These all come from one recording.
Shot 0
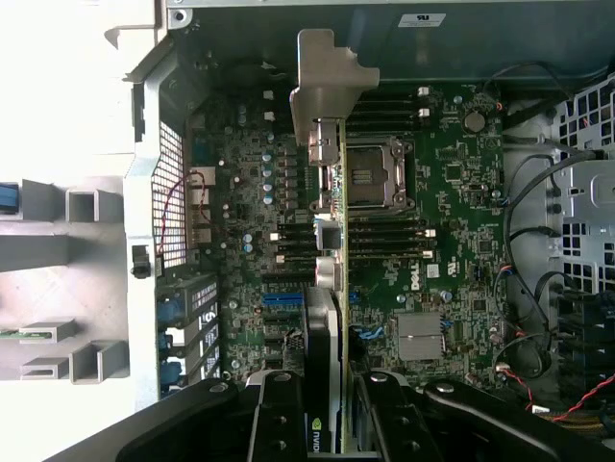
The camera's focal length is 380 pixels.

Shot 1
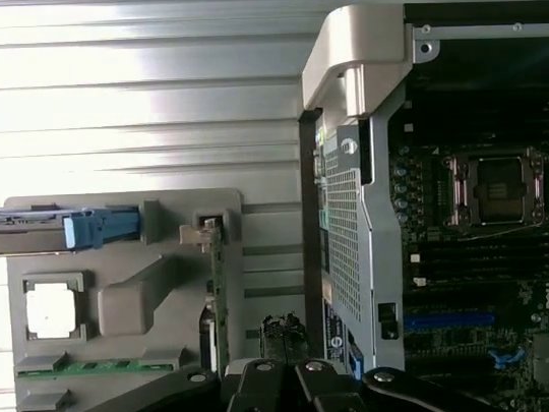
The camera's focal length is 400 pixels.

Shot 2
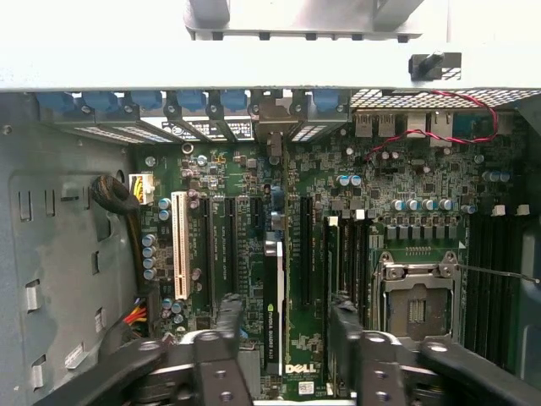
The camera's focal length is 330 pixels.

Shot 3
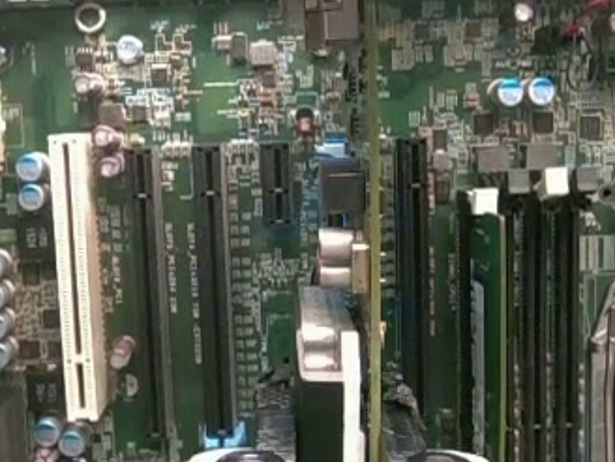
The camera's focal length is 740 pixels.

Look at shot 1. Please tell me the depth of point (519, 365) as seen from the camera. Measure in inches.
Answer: 14.8 in
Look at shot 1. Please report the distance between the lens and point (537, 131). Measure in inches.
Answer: 14.6 in
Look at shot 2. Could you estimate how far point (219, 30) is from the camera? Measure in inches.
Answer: 10.9 in
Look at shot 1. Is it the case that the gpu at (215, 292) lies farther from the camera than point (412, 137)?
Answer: no
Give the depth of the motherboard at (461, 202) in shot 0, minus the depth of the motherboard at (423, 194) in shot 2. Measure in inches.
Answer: 3.8 in
